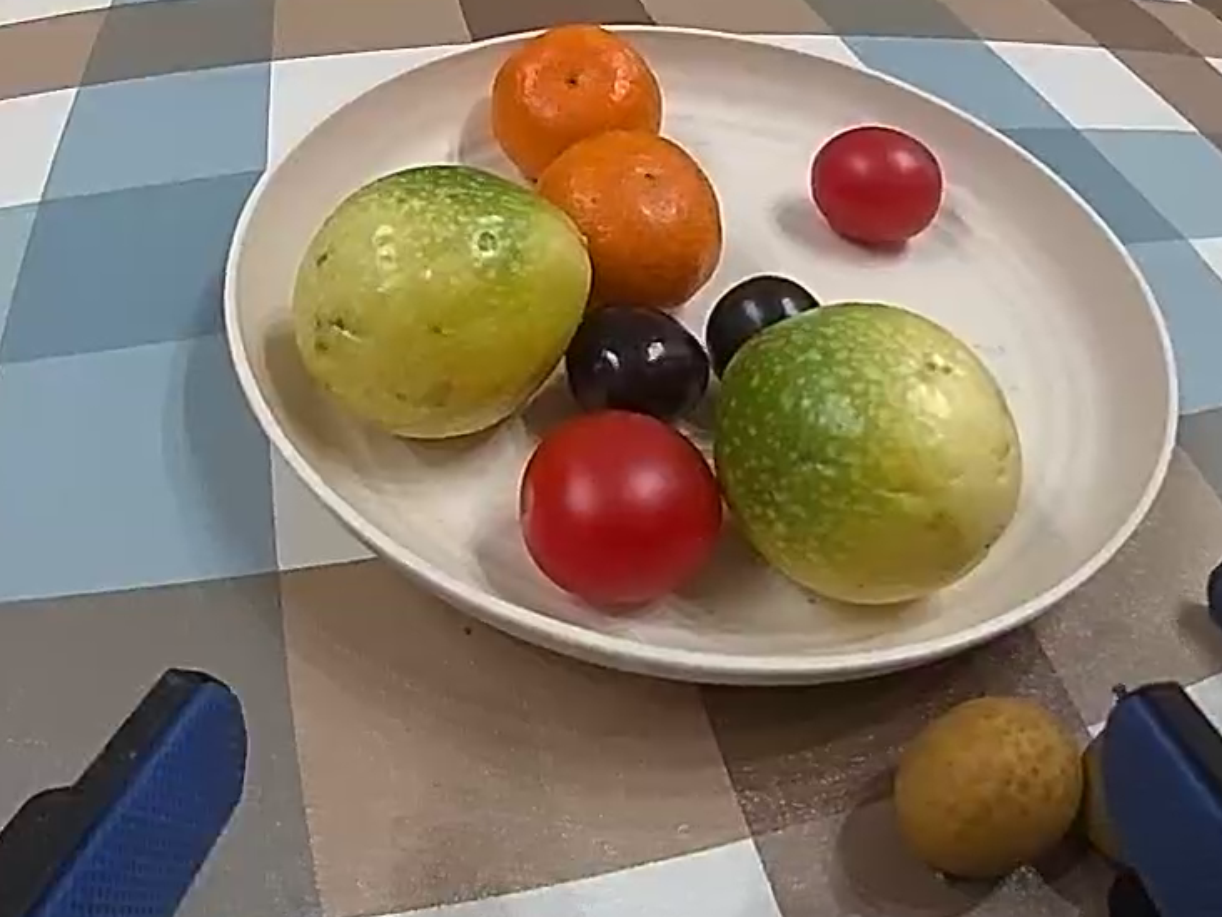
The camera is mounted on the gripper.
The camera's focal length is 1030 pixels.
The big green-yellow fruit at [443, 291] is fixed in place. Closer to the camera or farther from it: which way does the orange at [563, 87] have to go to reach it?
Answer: closer
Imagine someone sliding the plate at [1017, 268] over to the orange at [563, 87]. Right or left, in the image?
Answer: left
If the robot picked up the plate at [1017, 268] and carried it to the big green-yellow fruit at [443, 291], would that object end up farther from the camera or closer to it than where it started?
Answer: closer
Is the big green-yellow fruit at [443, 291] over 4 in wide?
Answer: no
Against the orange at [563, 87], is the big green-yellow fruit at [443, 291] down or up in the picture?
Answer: down
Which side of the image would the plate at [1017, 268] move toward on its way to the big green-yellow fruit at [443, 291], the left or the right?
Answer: left
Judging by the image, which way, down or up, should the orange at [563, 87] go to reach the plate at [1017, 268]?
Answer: down
